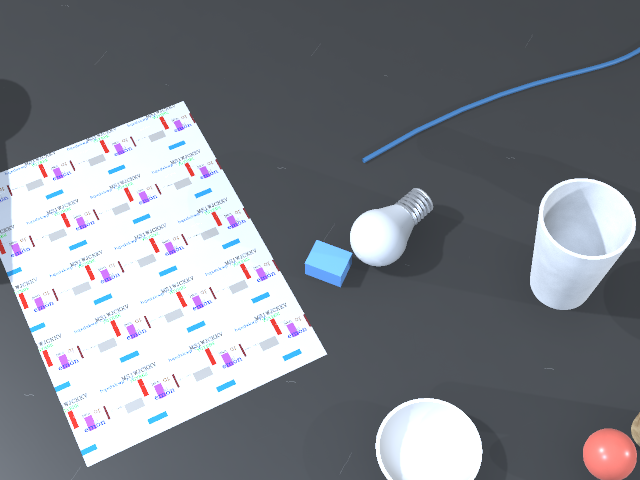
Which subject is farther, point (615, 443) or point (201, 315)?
point (201, 315)

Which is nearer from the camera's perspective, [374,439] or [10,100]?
[374,439]

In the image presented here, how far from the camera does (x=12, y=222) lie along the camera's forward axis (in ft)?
3.046

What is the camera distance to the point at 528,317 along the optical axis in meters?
0.882

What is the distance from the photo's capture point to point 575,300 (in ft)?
2.845

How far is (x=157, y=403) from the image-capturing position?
0.841m

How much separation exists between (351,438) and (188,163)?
0.989 ft

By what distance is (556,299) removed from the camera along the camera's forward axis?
2.851ft

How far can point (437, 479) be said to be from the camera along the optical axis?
0.806 meters

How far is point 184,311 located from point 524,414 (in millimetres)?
292

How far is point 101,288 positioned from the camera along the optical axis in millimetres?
895

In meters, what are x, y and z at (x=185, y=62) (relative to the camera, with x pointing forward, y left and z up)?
(1.024, 0.131, 0.173)

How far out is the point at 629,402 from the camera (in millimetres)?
843

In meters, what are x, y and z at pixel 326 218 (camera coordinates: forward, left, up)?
(0.932, -0.006, 0.019)

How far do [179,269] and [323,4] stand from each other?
333mm

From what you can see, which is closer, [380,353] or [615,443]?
[615,443]

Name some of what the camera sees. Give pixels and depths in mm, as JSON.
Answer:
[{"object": "ball", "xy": [609, 454], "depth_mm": 781}]

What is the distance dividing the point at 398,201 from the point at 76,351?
0.300 metres
